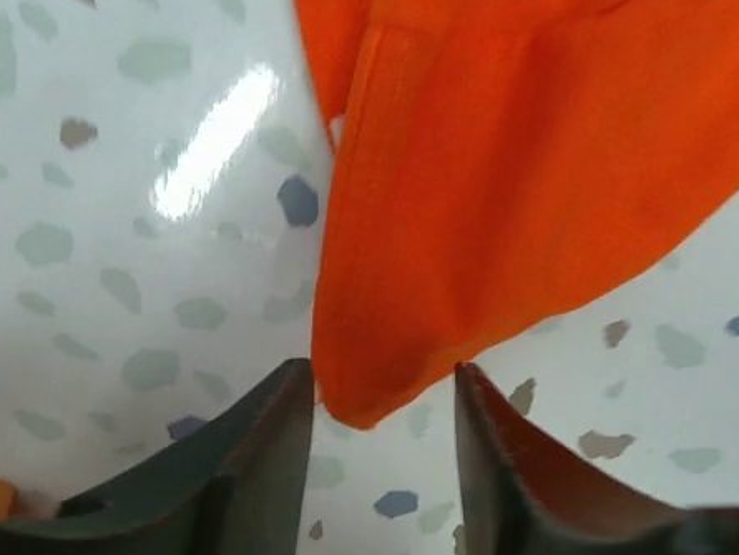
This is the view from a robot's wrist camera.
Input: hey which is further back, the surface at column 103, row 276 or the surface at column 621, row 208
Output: the surface at column 103, row 276
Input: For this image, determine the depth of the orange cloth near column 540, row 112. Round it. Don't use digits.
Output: seventeen centimetres
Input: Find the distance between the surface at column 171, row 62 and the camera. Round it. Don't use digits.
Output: eighteen centimetres
